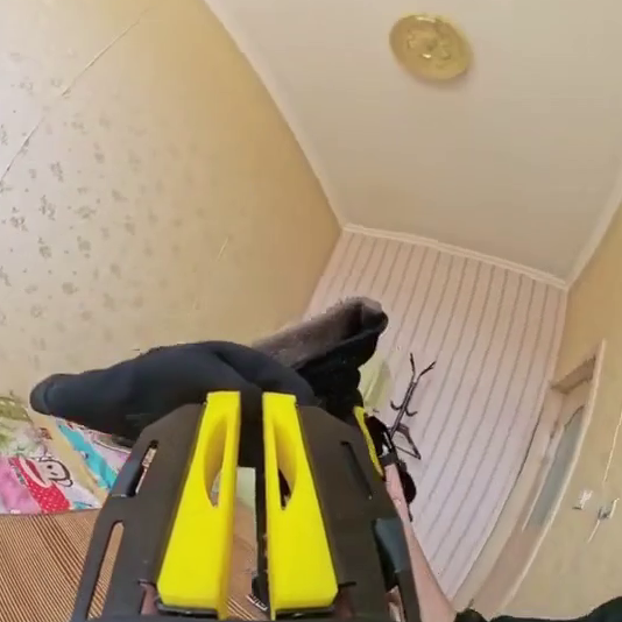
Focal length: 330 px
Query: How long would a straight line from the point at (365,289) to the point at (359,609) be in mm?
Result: 2553
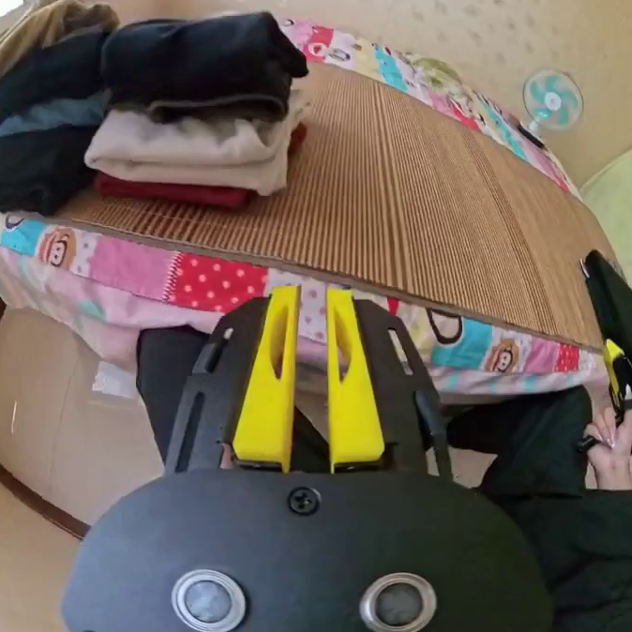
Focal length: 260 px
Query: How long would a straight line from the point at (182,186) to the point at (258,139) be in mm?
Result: 102
